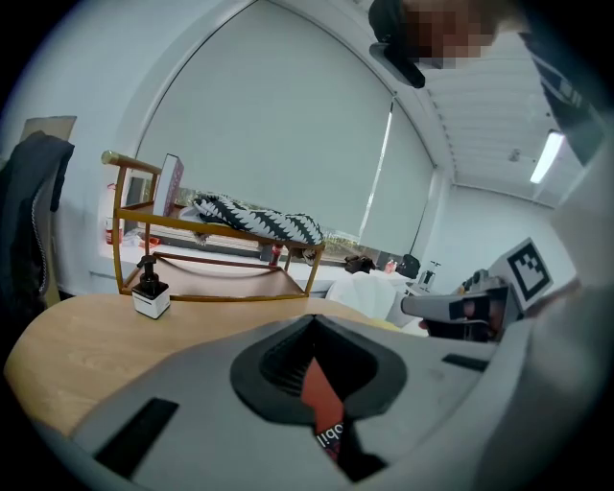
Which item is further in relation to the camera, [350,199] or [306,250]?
[350,199]

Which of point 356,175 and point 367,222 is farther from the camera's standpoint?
point 367,222

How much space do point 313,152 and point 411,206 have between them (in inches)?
69.65

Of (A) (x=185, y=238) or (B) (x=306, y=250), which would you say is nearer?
(B) (x=306, y=250)

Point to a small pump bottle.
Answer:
(150, 289)

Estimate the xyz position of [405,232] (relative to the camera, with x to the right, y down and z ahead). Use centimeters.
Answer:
(146.7, -17.6, 197.8)

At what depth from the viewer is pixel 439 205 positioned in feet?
6.863

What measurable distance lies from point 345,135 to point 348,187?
1.403 ft

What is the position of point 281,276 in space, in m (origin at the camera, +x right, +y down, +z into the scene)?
(-0.144, 0.168, 0.723)

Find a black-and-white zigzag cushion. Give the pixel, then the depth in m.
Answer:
(256, 220), 0.355 m

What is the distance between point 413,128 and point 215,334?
2775 mm

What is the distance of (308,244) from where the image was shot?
479mm

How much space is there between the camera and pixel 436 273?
2529mm

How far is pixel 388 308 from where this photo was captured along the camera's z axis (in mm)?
1016

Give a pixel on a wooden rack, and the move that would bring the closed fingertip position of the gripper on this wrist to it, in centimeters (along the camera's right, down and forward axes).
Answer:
[216,279], offset (-39.9, 9.6, 42.5)

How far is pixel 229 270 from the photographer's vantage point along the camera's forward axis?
639 mm

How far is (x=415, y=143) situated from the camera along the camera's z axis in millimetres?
1549

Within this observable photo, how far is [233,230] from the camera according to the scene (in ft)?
1.156

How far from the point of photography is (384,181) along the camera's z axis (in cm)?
135.9

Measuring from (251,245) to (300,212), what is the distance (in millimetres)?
440
